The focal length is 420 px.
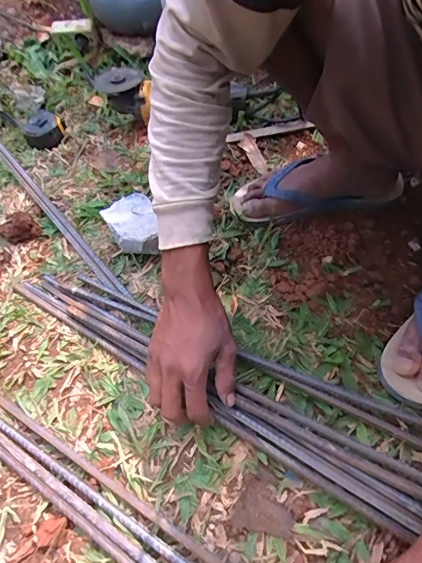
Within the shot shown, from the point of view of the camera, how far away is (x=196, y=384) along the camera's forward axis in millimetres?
413

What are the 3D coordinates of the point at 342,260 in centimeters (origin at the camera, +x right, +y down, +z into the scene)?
(18.9, -3.0, 59.6)

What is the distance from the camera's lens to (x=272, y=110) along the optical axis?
0.84 m

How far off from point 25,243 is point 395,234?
57.7cm

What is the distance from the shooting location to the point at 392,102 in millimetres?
463

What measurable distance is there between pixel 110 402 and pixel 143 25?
959 mm

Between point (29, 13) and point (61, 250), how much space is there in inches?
37.99

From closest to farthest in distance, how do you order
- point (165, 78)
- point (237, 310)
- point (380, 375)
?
point (165, 78), point (380, 375), point (237, 310)

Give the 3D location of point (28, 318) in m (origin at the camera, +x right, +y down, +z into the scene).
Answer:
(-0.251, 0.051, 0.577)

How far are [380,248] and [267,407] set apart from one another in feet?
1.00

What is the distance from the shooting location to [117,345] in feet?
1.73

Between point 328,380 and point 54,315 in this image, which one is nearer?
point 328,380

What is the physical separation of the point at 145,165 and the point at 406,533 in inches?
26.29

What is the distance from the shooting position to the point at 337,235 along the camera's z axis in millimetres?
626

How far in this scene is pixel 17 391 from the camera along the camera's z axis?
0.51 metres

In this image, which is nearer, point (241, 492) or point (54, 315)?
point (241, 492)

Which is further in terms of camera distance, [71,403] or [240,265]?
[240,265]

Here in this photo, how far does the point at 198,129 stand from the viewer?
16.58 inches

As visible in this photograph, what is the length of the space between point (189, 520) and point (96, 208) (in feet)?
1.65

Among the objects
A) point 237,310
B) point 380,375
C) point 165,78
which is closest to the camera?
point 165,78

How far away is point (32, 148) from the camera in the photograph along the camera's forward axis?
2.738ft

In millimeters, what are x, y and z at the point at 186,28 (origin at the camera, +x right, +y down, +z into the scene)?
(-22, -232, 379)

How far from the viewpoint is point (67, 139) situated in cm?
85.4
